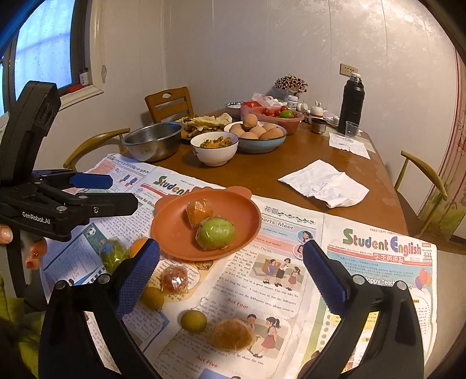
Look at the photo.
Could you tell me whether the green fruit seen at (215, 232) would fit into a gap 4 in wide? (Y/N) Y
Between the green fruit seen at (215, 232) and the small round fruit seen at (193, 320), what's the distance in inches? about 4.3 in
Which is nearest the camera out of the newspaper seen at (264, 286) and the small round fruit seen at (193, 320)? the small round fruit
